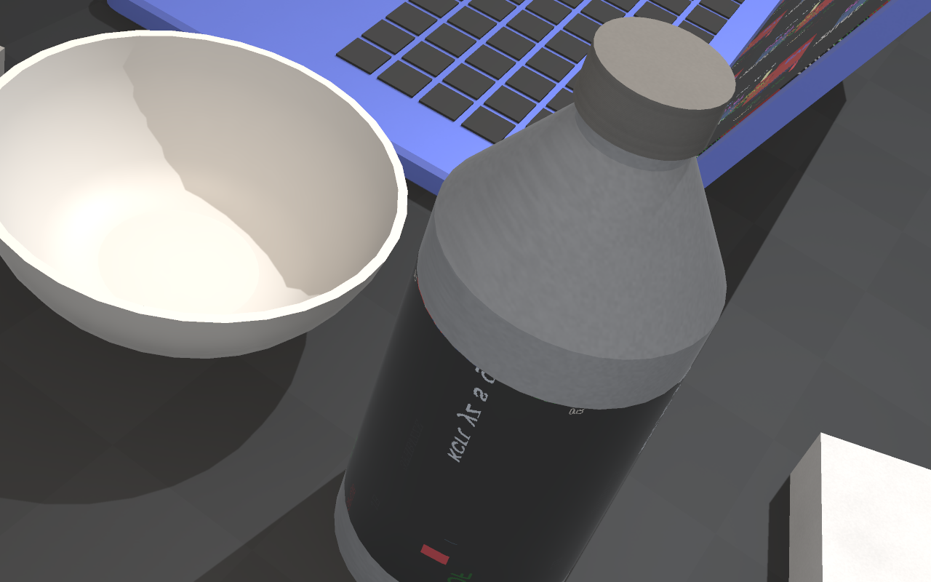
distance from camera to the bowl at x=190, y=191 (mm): 430
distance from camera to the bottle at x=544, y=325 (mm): 263
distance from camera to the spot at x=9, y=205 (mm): 379
